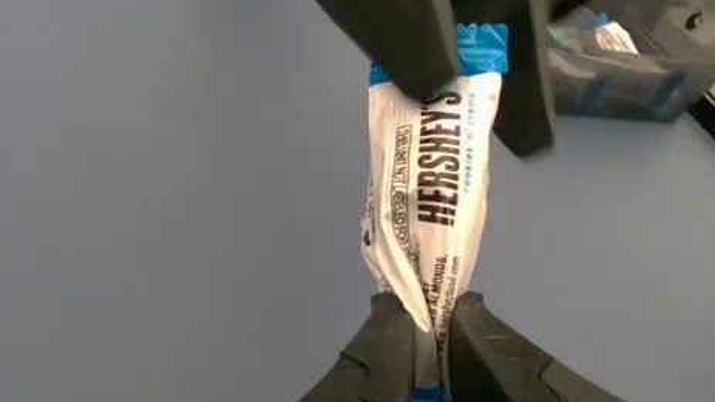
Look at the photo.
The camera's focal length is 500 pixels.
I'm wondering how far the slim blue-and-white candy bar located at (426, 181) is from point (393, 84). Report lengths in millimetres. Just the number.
23
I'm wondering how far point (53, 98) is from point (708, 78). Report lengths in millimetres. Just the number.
447
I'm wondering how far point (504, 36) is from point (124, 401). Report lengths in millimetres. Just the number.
159
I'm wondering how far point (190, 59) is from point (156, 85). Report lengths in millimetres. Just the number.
34
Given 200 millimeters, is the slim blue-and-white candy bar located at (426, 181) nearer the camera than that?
yes
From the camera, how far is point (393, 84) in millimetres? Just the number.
108
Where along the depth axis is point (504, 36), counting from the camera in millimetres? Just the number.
108
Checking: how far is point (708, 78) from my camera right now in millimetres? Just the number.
381
